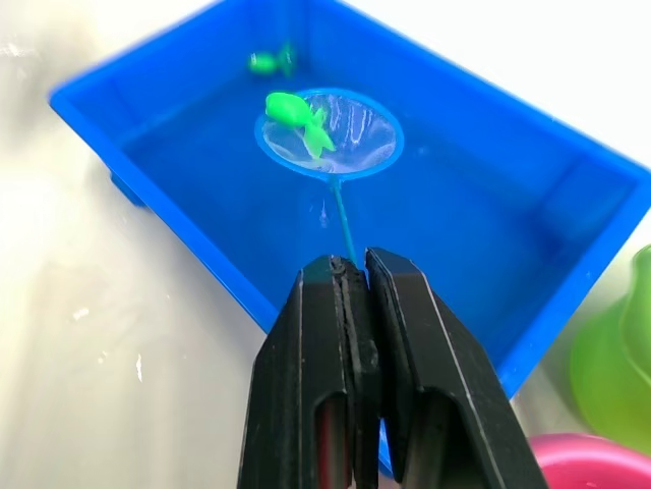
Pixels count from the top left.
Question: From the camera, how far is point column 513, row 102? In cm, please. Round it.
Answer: 25

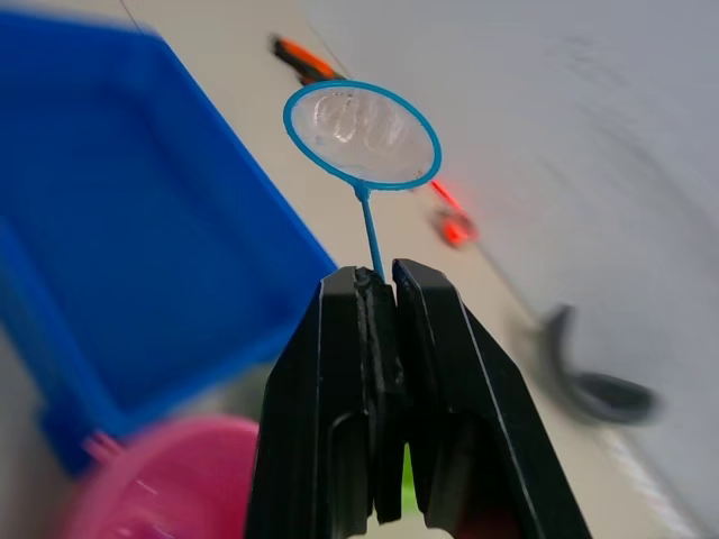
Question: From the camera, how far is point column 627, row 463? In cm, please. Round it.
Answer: 61

